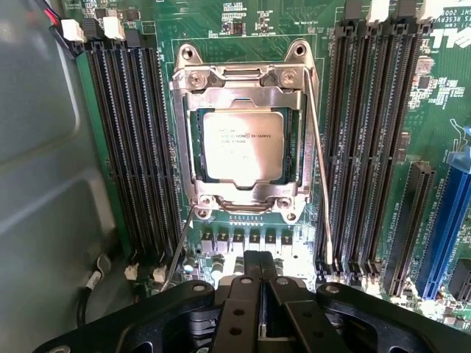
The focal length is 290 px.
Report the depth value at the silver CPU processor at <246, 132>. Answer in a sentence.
The depth of the silver CPU processor at <246, 132> is 15.5cm.

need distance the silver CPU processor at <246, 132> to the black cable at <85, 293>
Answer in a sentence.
The Euclidean distance from the silver CPU processor at <246, 132> to the black cable at <85, 293> measures 14.0cm.

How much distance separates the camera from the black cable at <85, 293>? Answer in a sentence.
In this image, the depth of the black cable at <85, 293> is roughly 17.9cm.

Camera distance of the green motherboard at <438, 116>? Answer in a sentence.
From where the picture was taken, the green motherboard at <438, 116> is about 14.6cm away.

